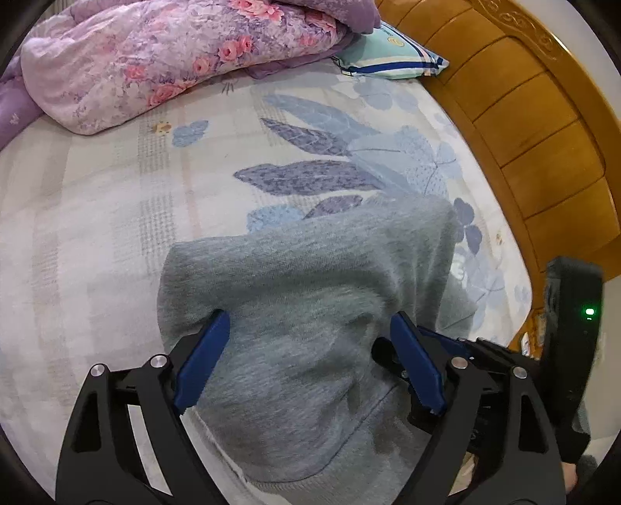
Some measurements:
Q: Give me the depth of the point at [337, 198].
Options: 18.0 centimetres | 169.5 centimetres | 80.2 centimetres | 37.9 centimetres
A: 37.9 centimetres
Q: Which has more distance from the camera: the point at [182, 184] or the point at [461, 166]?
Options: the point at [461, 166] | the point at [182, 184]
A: the point at [461, 166]
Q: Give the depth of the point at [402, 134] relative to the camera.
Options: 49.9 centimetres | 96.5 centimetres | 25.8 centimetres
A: 49.9 centimetres
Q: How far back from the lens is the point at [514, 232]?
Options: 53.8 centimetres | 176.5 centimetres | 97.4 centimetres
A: 53.8 centimetres
